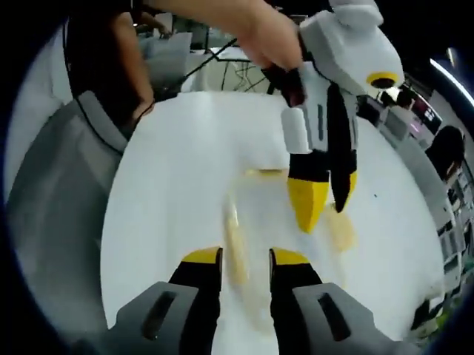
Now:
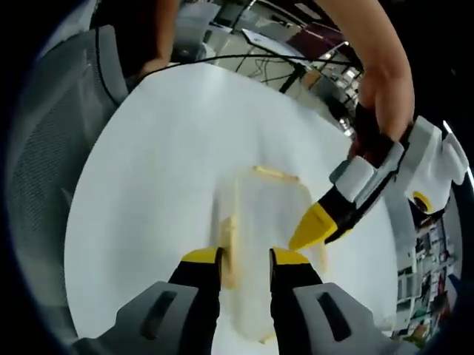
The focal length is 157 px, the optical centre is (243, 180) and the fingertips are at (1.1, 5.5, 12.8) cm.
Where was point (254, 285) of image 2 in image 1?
[263, 283]
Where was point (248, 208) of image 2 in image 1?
[252, 210]
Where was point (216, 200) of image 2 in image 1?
[222, 212]
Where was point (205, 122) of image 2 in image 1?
[200, 146]
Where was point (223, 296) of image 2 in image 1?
[228, 295]
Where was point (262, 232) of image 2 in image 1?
[269, 228]
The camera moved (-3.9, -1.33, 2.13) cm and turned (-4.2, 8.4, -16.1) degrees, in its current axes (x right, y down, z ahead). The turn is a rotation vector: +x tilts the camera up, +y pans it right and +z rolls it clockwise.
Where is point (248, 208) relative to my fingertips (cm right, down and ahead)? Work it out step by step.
Match in image 1: (252, 210)
Lens distortion: small
Corrected for the turn = (252, 210) rotated by (4.2, -8.4, 16.1) degrees = (222, 197)
Shift in x = 222 - 248 = -26 px
Pixels from centre = 222 - 243 = -21 px
Depth = (focal length * move right - pixels from centre * move ahead) / shift = (157 * (-3.9) - (-21) * 2.13) / (-26) = (-612.3 - (-44.73)) / (-26) = -567.57 / (-26) = 21.8 cm
Right of the camera = (x - centre x) * depth / focal length = (248 - 243) * 21.8 / 157 = 0.7 cm
Down from the camera = (y - centre y) * depth / focal length = (208 - 180) * 21.8 / 157 = 3.9 cm
From the fingertips = (right, down, depth) - fingertips = (0.7, 3.9, 21.8) - (1.1, 5.5, 12.8) = (-0.4, -1.6, 9.0) cm
Between the fingers? no
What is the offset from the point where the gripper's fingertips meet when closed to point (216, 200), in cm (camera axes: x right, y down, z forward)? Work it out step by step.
Match in image 1: (222, 212)
Lens distortion: small
Corrected for the turn = (222, 212) rotated by (4.2, -8.4, 16.1) degrees = (192, 191)
Shift in x = 192 - 216 = -24 px
Pixels from centre = 192 - 243 = -51 px
Depth = (focal length * move right - pixels from centre * move ahead) / shift = (157 * (-3.9) - (-51) * 2.13) / (-24) = (-612.3 - (-108.63)) / (-24) = -503.67 / (-24) = 21.0 cm
Right of the camera = (x - centre x) * depth / focal length = (216 - 243) * 21.0 / 157 = -3.6 cm
Down from the camera = (y - centre y) * depth / focal length = (200 - 180) * 21.0 / 157 = 2.7 cm
From the fingertips = (right, down, depth) - fingertips = (-3.6, 2.7, 21.0) - (1.1, 5.5, 12.8) = (-4.7, -2.8, 8.2) cm
Between the fingers? no
